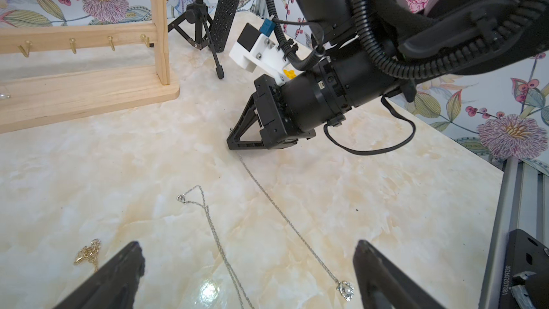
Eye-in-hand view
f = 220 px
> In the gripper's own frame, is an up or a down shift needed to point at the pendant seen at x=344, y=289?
down
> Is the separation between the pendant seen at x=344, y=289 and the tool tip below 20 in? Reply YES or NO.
YES
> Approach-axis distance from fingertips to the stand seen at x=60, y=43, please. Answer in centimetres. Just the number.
20.8
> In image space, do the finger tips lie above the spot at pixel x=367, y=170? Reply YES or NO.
NO
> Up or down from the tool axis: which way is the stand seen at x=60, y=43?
up
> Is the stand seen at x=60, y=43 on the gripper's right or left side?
left
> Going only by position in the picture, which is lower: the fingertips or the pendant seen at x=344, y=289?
the pendant seen at x=344, y=289
